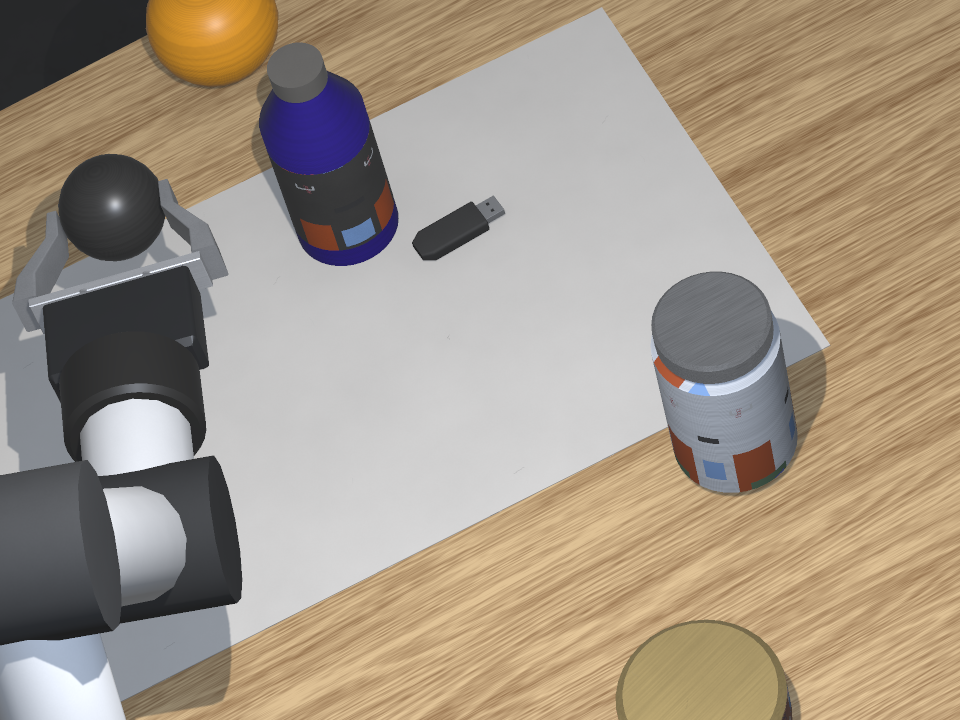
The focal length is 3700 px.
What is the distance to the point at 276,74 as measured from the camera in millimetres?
1938

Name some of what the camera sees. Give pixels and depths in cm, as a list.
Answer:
- plug (456, 229): 203.2 cm
- jar (723, 382): 183.2 cm

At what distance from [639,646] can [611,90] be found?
1.232 feet

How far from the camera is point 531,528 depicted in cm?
192.9

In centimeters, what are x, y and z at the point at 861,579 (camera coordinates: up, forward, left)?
(-11.1, 188.0, -19.4)

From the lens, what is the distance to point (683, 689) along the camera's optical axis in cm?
182.2

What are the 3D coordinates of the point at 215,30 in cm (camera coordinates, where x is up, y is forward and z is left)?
(18.4, 207.3, 14.8)

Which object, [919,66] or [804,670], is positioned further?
[919,66]

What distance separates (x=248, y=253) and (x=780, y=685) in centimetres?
42.7

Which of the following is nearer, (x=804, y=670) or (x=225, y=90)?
(x=804, y=670)

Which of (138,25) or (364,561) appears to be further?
(138,25)

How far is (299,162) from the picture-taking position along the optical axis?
6.441ft

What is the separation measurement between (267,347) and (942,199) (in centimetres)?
37.5

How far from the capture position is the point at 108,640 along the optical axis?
6.342 feet

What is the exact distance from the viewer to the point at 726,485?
1908 millimetres

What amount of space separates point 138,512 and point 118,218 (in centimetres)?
28.1

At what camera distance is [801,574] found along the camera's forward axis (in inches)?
74.31

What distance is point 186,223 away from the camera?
1918mm
